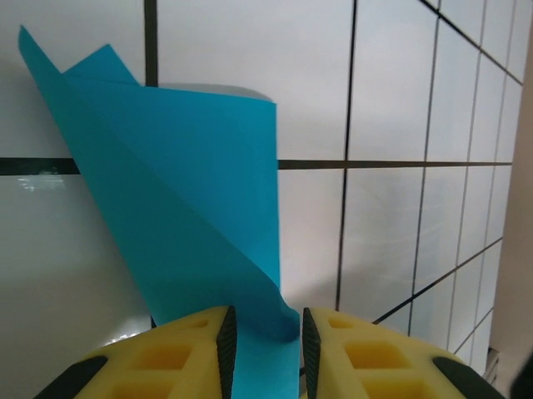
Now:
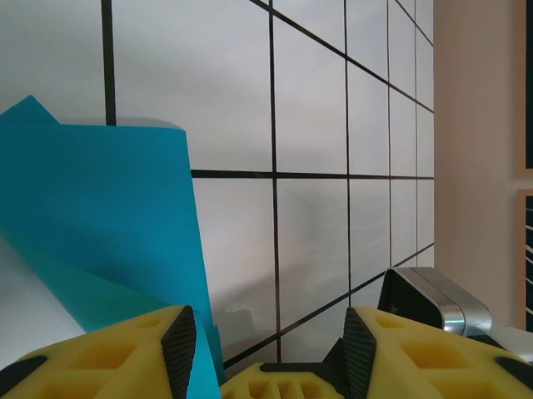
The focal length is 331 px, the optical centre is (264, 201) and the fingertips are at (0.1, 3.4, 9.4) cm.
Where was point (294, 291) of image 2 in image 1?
[356, 295]
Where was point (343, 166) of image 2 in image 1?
[421, 151]
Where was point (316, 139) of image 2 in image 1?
[395, 118]
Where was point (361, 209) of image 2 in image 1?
[433, 201]
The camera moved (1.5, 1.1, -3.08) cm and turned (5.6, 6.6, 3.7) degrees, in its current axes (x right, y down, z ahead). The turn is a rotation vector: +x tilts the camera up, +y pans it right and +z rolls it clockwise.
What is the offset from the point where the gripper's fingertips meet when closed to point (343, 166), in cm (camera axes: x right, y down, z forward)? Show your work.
Same point in image 1: (421, 151)
Lens distortion: small
With the camera's turn undone = (421, 151) rotated by (-5.6, -6.6, -3.7) degrees = (373, 177)
Shift in x = 373 - 343 = 30 px
Pixels from centre = 373 - 264 = 109 px
Depth = (focal length * move right - pixels from centre * move ahead) / shift = (331 * 1.5 - 109 * (-3.08)) / 30 = (496.5 - (-335.72)) / 30 = 832.22 / 30 = 27.7 cm
Right of the camera = (x - centre x) * depth / focal length = (343 - 264) * 27.7 / 331 = 6.6 cm
Down from the camera = (y - centre y) * depth / focal length = (166 - 201) * 27.7 / 331 = -2.9 cm
From the fingertips = (right, down, depth) - fingertips = (6.6, -2.9, 27.7) - (0.1, 3.4, 9.4) = (6.5, -6.3, 18.3) cm
Between the fingers? no
